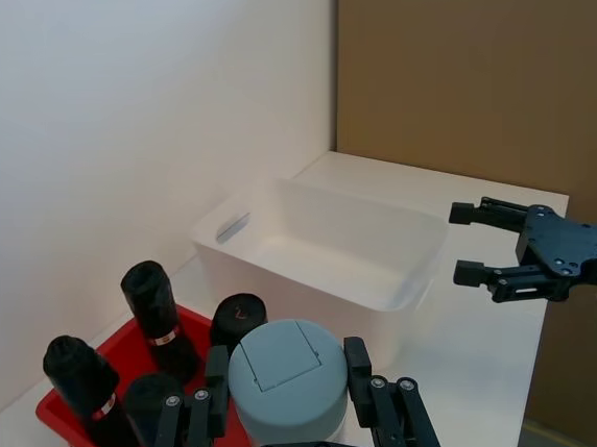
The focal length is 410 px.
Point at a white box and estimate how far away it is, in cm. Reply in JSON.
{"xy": [345, 263], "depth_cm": 63.6}
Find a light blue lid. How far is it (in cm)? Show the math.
Pixel: (287, 367)
Edge pixels: (230, 383), (345, 378)
Size in pixels = √((345 − 230)² + (383 − 378)²) = 115 px
Real size ≈ 4.7 cm
Depth = focal length × real size ÷ size in pixels = 410 × 4.7 ÷ 115 = 16.8 cm
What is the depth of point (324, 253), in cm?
65.5
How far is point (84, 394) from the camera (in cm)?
33.9
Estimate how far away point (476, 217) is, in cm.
35.3
